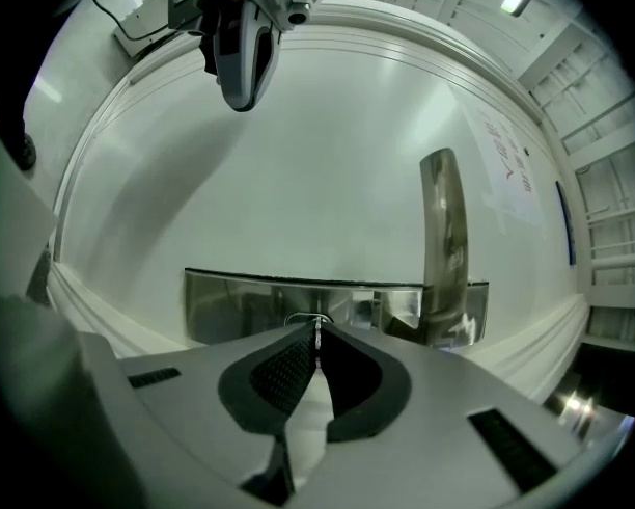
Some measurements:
Depth-wise, the lever handle seen at x=445, y=226 or the point at x=186, y=273: which comes first?
Answer:
Looks like the lever handle seen at x=445, y=226.
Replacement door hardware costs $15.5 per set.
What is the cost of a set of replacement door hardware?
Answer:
A set of replacement door hardware costs $15.5.
How far does the point at x=428, y=165 lie from the point of view of this shot? A rough figure will do.
Answer:
8 cm, roughly.
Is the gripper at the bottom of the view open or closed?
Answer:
Closed, or very nearly so
Depth check: which is nearer the camera, the point at x=292, y=134 or the point at x=434, y=312?
Answer:
Should be the point at x=434, y=312.
Guess how far the steel lock plate seen at x=236, y=303 is from the lens. A rough figure will do.
Answer:
Approximately 13 cm.
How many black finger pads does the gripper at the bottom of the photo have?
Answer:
Two black pads
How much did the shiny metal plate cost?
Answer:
I can't tell what the metal plate cost from the photo.
